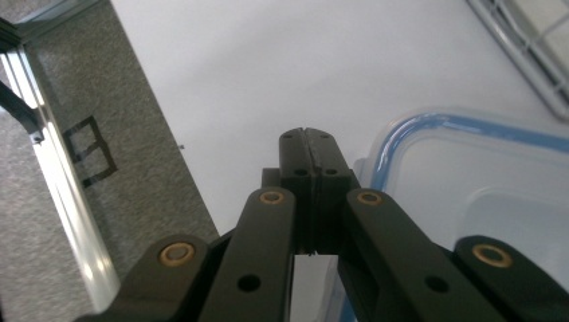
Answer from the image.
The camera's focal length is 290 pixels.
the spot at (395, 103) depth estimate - 15.0 centimetres.
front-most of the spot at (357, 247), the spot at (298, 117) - The spot at (357, 247).
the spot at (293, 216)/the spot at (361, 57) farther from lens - The spot at (361, 57).
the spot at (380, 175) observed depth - 14.2 centimetres.
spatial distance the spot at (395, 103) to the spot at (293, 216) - 10.5 centimetres.
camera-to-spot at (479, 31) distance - 15.0 centimetres.
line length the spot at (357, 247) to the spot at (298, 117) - 9.3 centimetres.
